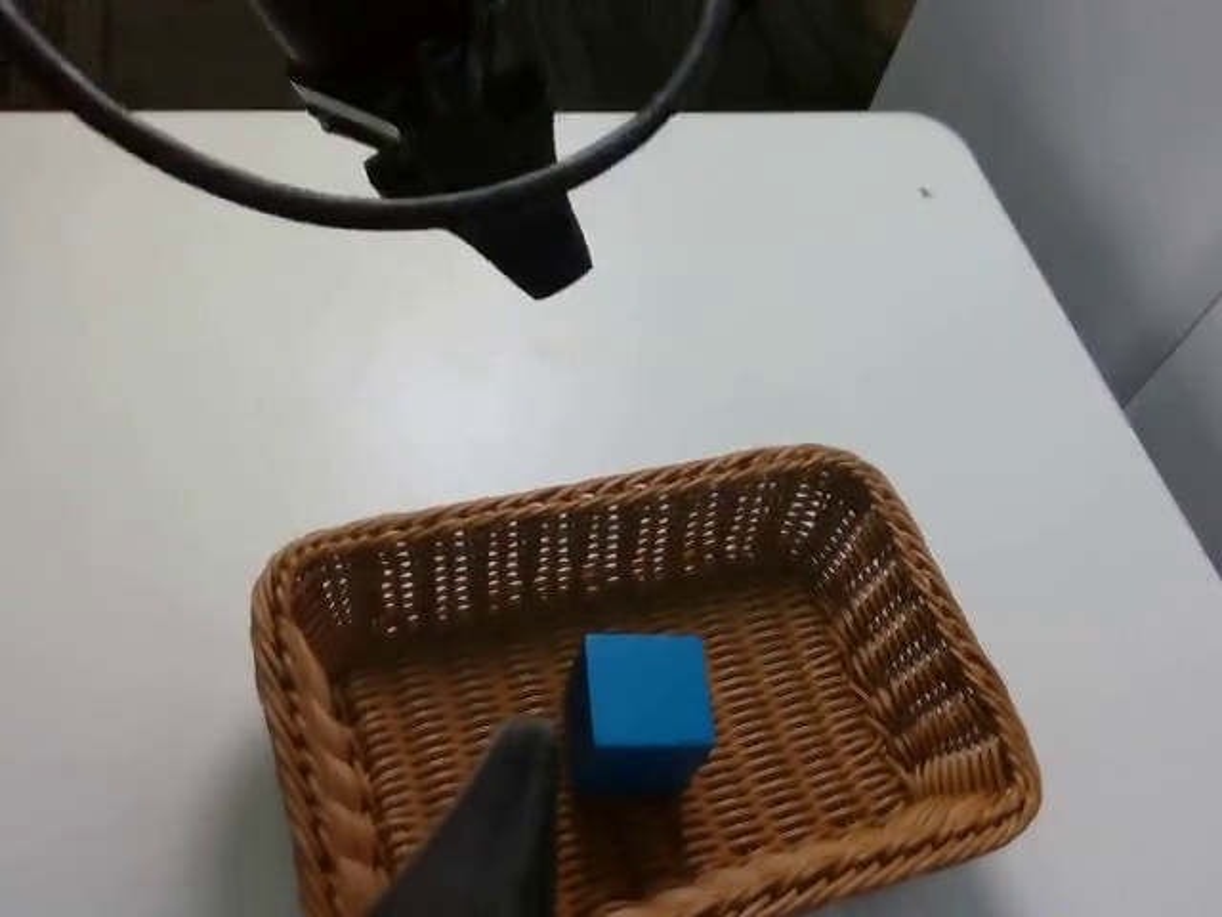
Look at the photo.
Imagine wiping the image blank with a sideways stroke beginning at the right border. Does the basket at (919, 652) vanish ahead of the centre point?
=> Yes.
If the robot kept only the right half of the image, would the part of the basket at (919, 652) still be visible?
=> Yes.
